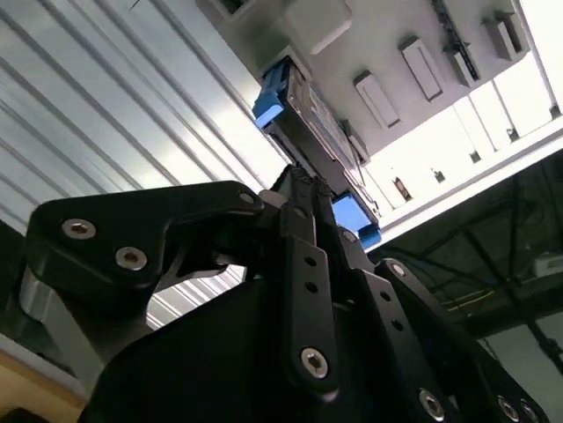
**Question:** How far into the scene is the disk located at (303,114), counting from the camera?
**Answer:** About 7.8 in

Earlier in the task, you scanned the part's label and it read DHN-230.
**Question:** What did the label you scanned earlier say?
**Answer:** The label read DHN-230.

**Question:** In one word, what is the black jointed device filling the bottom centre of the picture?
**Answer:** Gripper

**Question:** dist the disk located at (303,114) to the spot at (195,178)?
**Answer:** About 8.9 in

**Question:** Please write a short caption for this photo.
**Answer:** A robot gripper at work on a blue-ended part beside a grey panel.

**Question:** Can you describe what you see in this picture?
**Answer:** A black gripper reaches towards a dark, flat device with blue ends, beside a grey panel with rectangular features on a ridged metallic surface.

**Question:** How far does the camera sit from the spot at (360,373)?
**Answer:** About 2.9 in

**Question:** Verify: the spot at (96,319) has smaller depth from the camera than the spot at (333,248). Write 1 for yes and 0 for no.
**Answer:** 1

